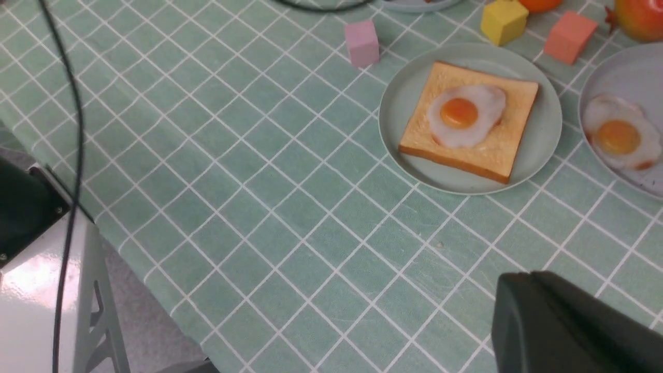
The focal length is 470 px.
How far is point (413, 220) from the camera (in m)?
0.478
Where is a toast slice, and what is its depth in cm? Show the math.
Pixel: (487, 159)
Edges: (418, 102), (522, 133)
Apparent span = √((522 − 418)² + (133 − 102)²) = 109 px
Real span ≈ 11.2 cm
Distance = focal length × real span ÷ apparent span = 470 × 11.2 ÷ 109 = 48.3 cm
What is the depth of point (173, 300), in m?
0.477
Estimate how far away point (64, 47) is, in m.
0.653
